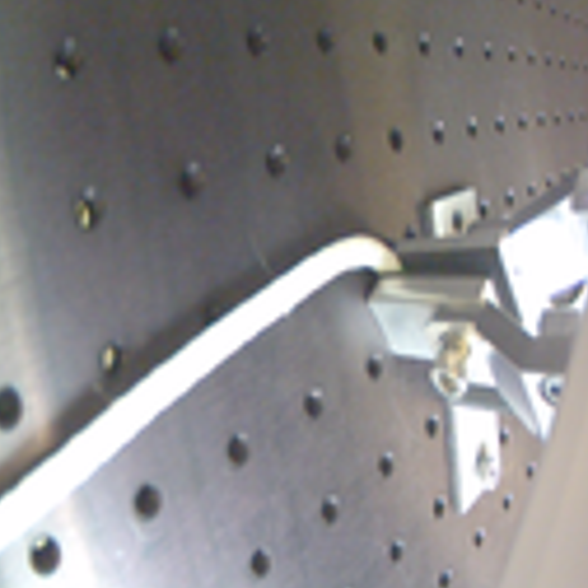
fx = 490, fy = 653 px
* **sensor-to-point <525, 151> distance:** 21 centimetres
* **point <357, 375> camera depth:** 14 centimetres
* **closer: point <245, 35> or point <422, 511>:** point <245, 35>
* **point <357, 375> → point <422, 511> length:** 5 centimetres
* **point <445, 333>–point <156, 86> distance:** 8 centimetres
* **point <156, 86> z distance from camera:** 10 centimetres
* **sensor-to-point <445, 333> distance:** 12 centimetres
